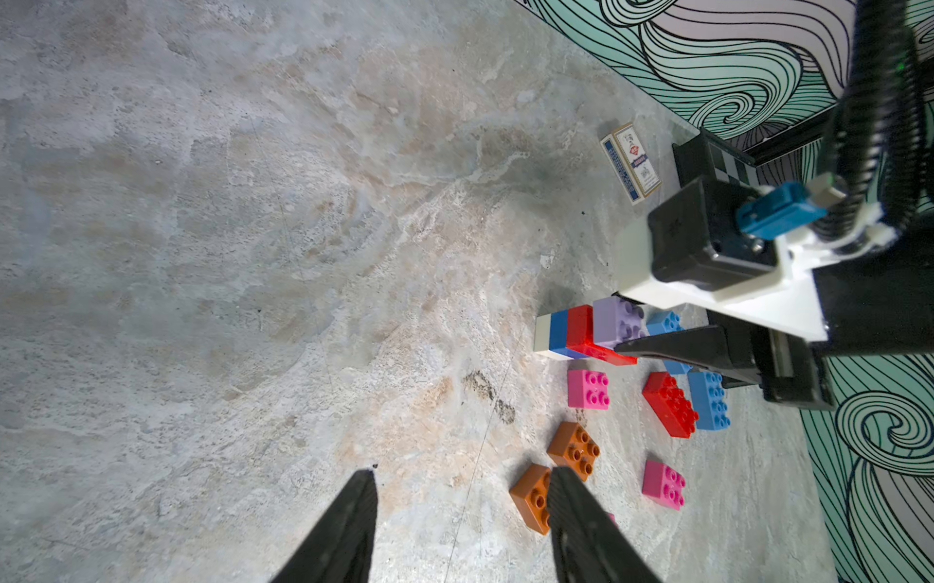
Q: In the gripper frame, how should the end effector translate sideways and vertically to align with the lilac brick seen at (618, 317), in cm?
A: Right: 11.7 centimetres, then down: 3.4 centimetres
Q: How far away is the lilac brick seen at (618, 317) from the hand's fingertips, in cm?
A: 19.2 centimetres
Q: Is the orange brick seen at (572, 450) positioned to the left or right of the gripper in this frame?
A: Right
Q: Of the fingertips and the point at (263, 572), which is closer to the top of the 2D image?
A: The fingertips
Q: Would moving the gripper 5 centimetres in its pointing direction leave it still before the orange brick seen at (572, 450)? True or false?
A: True
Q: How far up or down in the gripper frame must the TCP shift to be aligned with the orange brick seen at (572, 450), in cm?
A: Down: 14.0 centimetres
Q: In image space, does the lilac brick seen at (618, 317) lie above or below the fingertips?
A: Above
